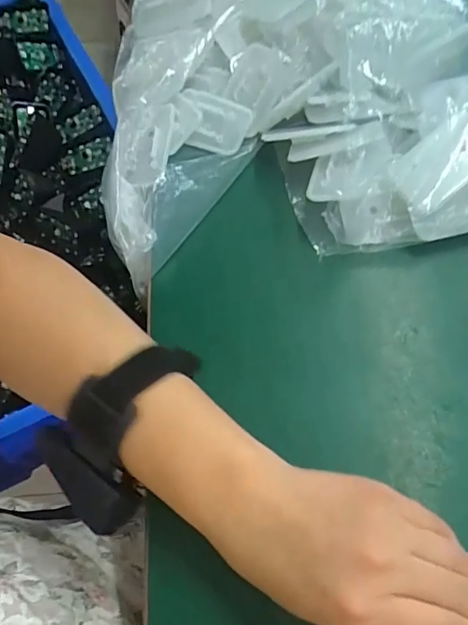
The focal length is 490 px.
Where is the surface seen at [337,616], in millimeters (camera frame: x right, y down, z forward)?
(42, 123, 185)

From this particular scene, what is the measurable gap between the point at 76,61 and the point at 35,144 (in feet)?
0.518

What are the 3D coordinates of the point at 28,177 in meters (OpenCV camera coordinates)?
(-0.218, -0.140, 0.546)

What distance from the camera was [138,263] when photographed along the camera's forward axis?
1.173 feet

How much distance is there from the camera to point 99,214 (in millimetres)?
559

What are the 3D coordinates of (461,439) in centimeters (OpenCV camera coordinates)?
(13.1, 7.4, 28.0)

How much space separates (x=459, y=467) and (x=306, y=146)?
0.242 meters

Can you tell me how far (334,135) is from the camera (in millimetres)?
371

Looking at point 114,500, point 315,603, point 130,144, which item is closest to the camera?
point 315,603

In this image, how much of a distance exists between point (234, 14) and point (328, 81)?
9.5 cm

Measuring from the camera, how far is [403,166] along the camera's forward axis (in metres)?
0.333

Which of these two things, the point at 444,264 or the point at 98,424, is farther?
the point at 444,264

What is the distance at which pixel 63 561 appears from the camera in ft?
1.133

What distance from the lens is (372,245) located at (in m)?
0.342

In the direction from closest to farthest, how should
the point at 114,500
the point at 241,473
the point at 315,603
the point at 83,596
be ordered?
1. the point at 315,603
2. the point at 241,473
3. the point at 114,500
4. the point at 83,596

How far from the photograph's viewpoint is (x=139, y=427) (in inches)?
9.43

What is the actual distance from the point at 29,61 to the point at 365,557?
0.680 m

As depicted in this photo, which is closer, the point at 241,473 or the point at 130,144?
the point at 241,473

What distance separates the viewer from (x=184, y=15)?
424 millimetres

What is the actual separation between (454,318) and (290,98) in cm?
19.6

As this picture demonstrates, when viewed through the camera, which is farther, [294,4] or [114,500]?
[294,4]

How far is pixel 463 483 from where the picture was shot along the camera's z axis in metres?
0.270

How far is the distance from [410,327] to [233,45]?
0.261 meters
